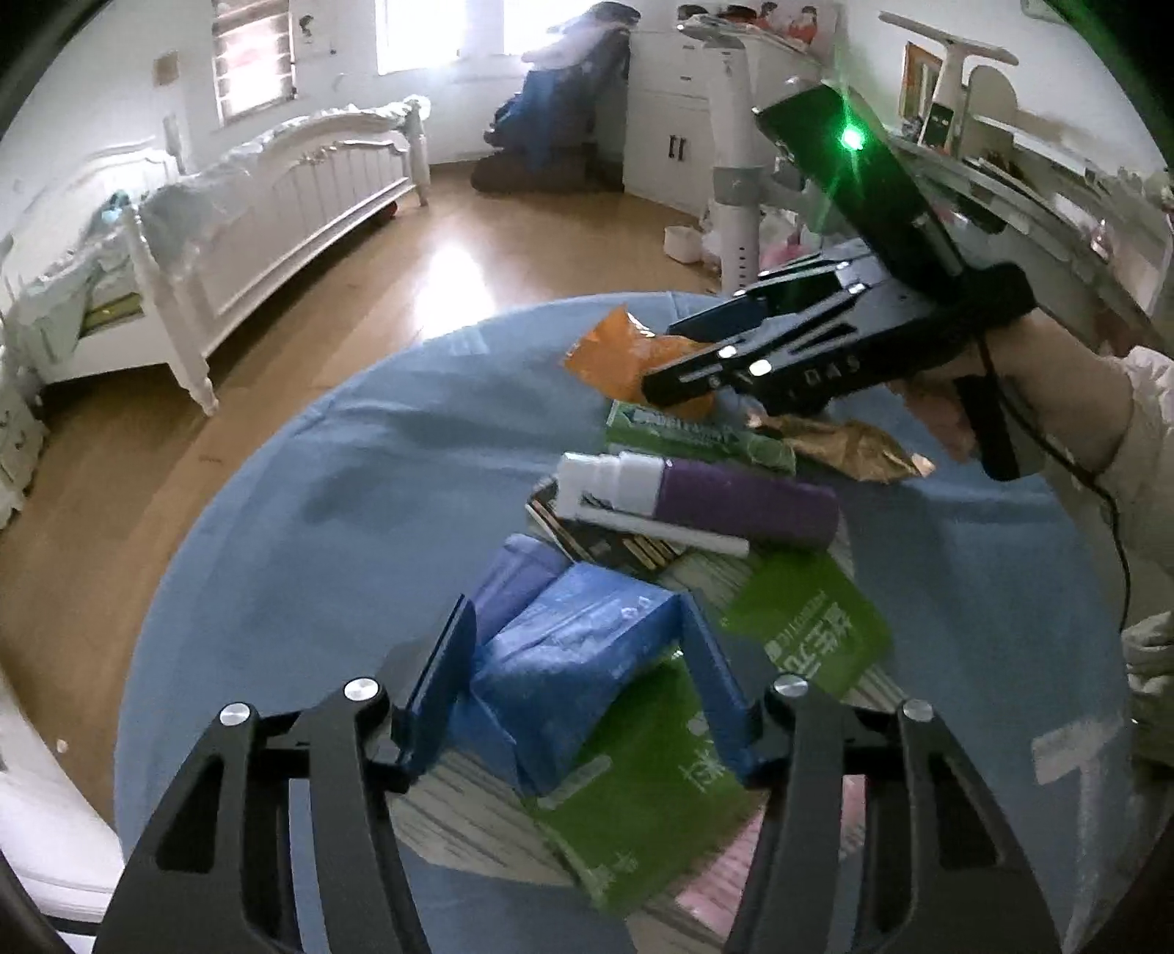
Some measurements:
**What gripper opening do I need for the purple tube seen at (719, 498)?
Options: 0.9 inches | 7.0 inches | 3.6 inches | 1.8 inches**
0.9 inches

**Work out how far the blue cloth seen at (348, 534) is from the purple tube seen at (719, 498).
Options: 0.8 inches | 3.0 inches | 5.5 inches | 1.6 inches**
5.5 inches

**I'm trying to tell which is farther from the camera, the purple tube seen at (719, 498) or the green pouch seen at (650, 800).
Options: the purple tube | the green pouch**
the purple tube

